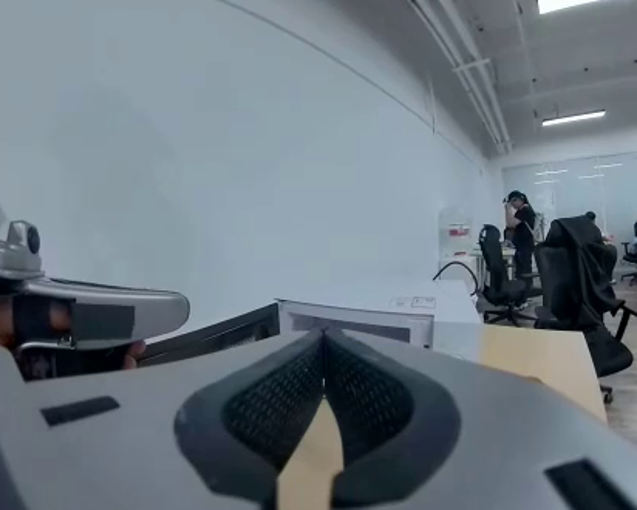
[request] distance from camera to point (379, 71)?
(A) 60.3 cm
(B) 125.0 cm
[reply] (B) 125.0 cm
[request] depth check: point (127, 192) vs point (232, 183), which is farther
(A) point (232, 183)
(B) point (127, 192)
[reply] (A) point (232, 183)
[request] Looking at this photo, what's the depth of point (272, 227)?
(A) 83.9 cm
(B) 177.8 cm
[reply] (A) 83.9 cm
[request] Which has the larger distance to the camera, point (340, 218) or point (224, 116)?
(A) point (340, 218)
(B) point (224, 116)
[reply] (A) point (340, 218)
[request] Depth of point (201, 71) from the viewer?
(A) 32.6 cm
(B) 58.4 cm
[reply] (B) 58.4 cm
